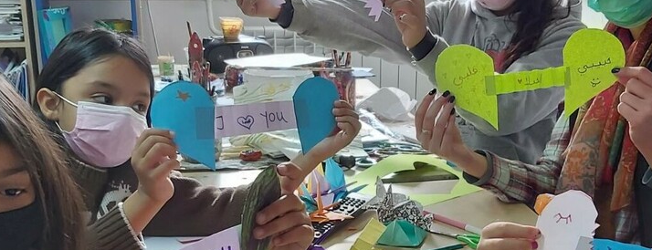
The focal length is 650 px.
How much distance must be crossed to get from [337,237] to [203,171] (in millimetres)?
542

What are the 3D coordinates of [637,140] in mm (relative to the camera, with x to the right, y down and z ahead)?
(489, 24, 985)

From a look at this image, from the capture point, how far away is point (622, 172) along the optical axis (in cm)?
116

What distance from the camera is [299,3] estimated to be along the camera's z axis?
137 centimetres

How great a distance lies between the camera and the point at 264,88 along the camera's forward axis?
5.71 feet

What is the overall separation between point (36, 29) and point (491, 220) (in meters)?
2.01

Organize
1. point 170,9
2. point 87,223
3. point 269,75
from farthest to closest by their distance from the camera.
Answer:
point 170,9
point 269,75
point 87,223

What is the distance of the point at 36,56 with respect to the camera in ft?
8.68

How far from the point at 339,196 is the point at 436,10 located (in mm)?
541

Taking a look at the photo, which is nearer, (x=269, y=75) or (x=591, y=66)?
(x=591, y=66)

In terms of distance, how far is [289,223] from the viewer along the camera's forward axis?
84cm

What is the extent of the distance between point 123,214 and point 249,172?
0.83 m

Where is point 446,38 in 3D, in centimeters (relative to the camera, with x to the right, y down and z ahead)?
(31, -22, 164)

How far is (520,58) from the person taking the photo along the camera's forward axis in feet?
4.52

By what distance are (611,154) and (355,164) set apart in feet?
2.34

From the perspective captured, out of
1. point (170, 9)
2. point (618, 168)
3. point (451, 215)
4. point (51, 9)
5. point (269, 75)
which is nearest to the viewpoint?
point (618, 168)

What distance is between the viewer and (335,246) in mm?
1266

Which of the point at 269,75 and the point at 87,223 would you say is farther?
the point at 269,75

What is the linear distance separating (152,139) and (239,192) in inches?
16.9

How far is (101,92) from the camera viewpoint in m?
0.95

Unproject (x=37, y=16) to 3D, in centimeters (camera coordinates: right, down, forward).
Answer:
(-109, -41, 260)

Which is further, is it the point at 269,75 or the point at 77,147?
the point at 269,75

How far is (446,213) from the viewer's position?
1.42 meters
